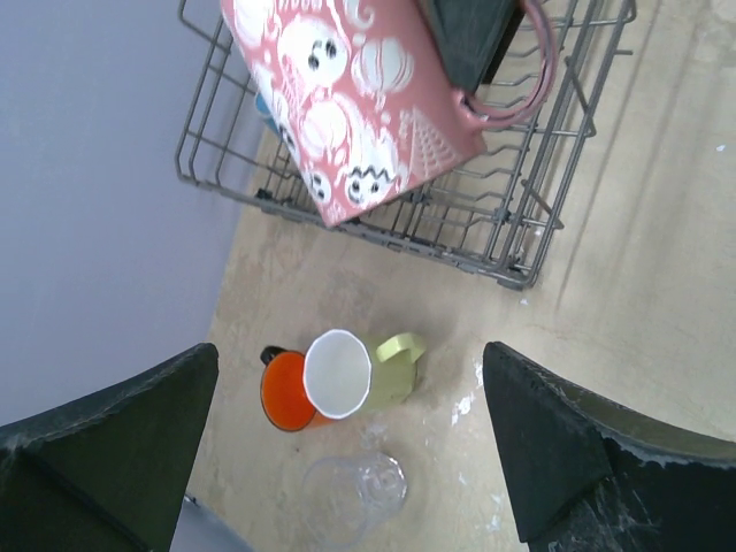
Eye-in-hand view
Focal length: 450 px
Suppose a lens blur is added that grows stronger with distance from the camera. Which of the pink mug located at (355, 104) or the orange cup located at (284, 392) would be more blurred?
The orange cup.
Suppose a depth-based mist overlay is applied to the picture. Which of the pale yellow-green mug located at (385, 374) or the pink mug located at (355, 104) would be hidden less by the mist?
The pink mug.
